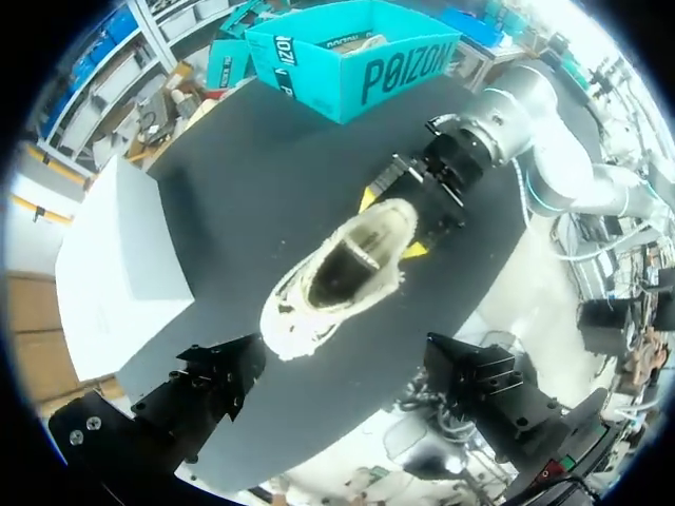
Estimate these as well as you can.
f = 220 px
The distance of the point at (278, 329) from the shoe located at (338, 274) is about 9.9 centimetres.
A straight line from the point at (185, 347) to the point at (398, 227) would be 40.3 centimetres long.
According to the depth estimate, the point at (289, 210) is 32.9 centimetres from the camera.
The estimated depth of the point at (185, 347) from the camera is 29.3 centimetres.
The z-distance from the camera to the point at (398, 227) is 30.1 centimetres.
